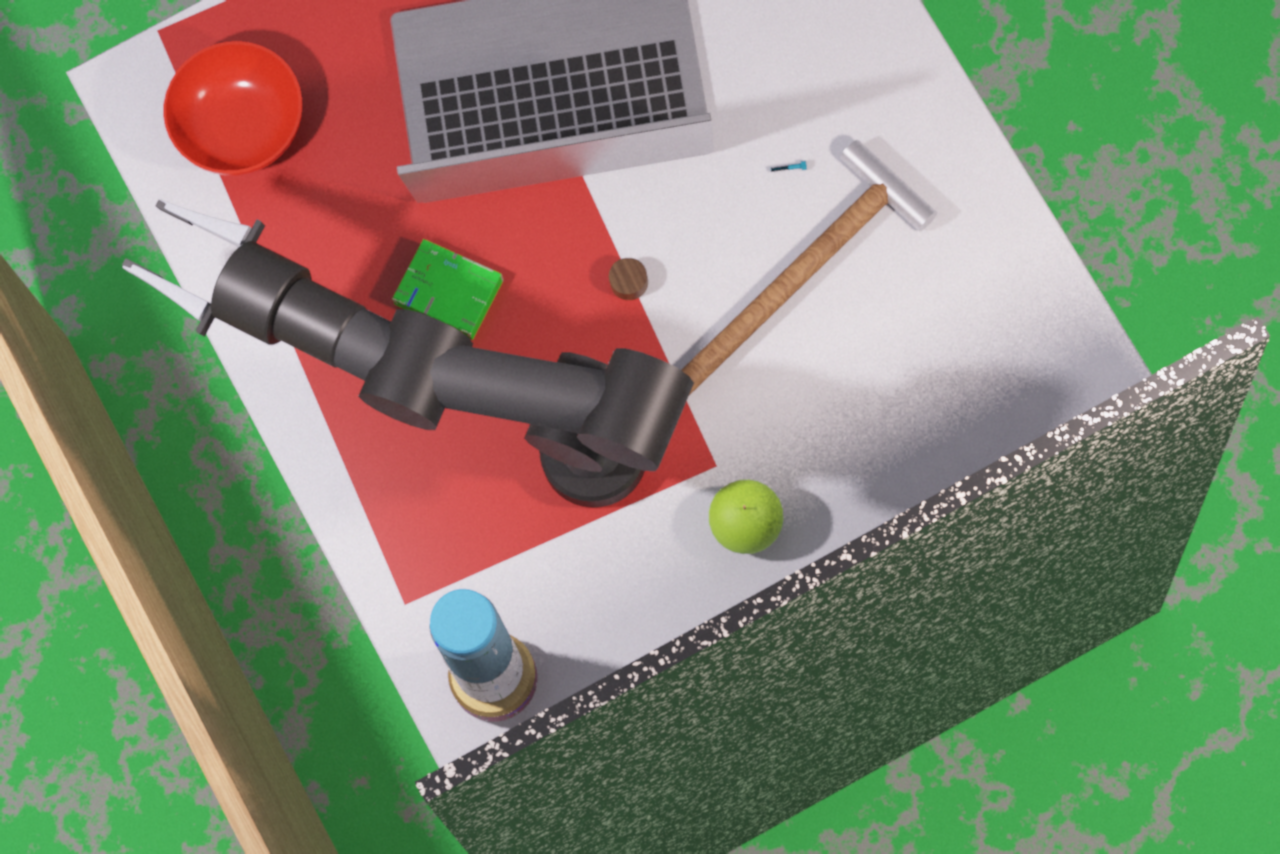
The distance from the camera to the cylinder at (628, 278) comes out to 3.42 m.
In camera coordinates, the surface at (691, 285) has a depth of 3.44 m.
From the look of it, the jar at (470, 636) is 3.06 m from the camera.
